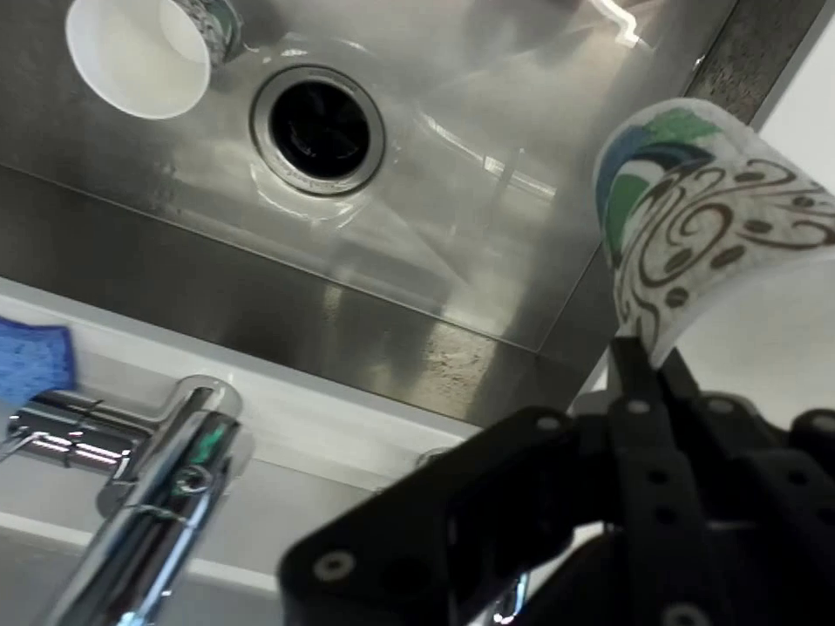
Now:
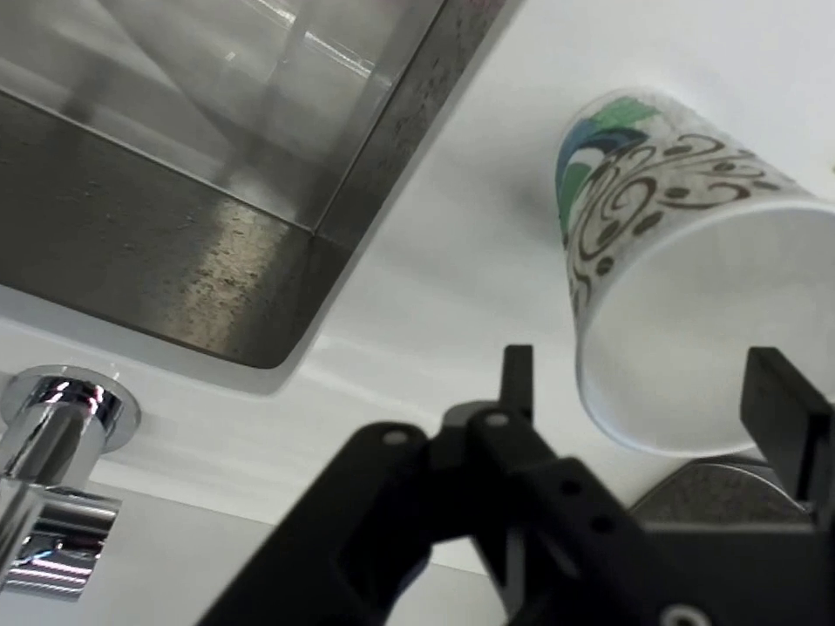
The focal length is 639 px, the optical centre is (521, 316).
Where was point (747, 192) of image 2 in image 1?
moved
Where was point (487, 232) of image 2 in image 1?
hidden
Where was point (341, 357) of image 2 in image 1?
hidden
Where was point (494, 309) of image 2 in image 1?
hidden
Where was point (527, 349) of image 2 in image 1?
moved
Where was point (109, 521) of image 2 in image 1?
hidden
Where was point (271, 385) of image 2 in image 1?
hidden
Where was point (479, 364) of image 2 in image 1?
hidden
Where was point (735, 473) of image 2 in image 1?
hidden
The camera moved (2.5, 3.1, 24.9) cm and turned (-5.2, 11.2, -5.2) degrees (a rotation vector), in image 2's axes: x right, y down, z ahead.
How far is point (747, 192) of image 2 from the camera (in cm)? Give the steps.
Match in image 1: it moved, so can't triangulate
Estimated depth ≈ 15.0 cm
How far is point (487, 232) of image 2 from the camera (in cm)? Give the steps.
Match in image 1: hidden, so can't triangulate
Estimated depth ≈ 26.8 cm
